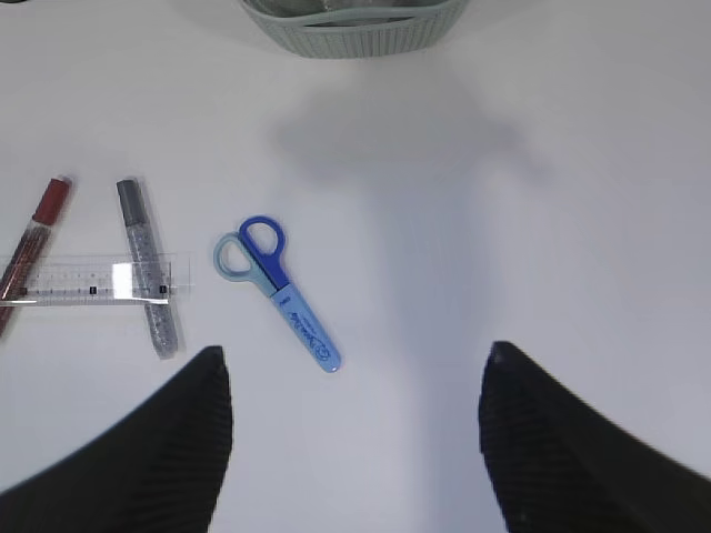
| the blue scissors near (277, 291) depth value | 38.5 cm |
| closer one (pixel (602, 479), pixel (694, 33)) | pixel (602, 479) |
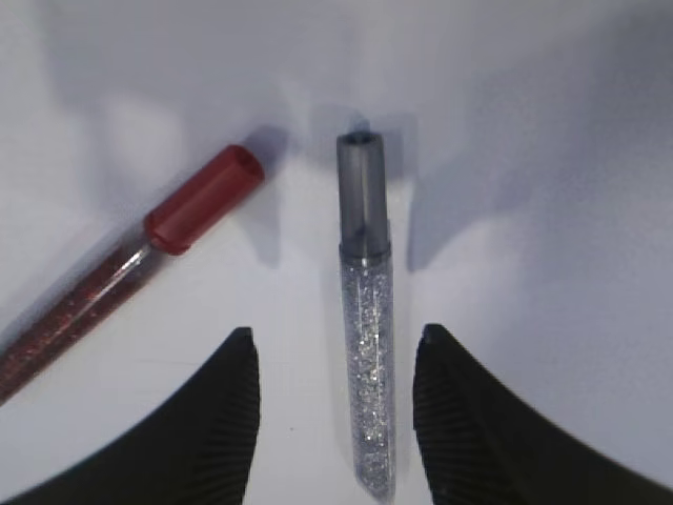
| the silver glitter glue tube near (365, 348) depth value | 14.7 cm |
